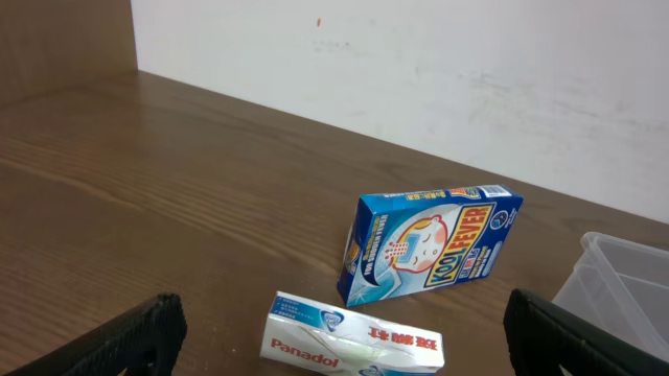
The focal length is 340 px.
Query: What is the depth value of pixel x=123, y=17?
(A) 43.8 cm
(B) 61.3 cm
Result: (B)
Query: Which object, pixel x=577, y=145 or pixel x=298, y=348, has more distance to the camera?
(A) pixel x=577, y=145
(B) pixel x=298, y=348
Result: (A)
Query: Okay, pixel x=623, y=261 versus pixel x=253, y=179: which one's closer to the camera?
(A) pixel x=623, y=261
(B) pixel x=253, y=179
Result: (A)
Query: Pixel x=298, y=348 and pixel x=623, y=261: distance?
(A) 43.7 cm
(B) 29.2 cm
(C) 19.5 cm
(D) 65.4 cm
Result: (B)
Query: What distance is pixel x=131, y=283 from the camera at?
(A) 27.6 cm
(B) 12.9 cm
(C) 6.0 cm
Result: (A)
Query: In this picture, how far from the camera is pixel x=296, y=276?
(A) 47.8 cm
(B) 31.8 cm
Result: (B)
